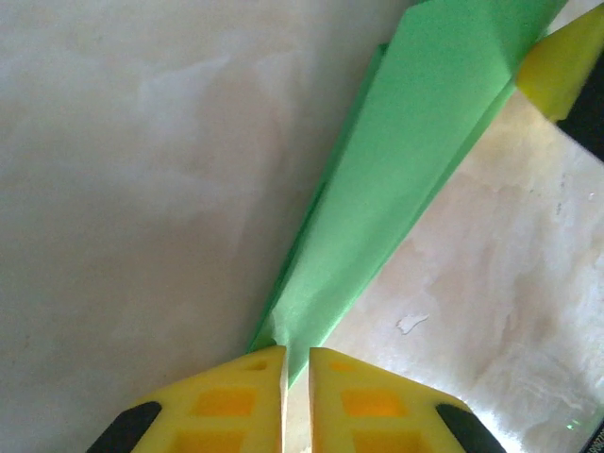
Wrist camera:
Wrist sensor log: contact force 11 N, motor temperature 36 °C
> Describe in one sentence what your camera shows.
A long folded piece of green paper lies on a pale, mottled surface, with two yellow gripper fingers at the bottom and another yellow and black object at the upper right.
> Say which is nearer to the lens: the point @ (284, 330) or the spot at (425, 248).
the point @ (284, 330)
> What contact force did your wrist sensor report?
11 N
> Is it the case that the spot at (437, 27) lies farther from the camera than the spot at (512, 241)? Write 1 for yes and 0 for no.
0
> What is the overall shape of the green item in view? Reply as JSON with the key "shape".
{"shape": "long and narrow, tapering towards one end"}
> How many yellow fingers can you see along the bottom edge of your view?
Two fingers
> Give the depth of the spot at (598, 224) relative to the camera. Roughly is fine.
22 cm
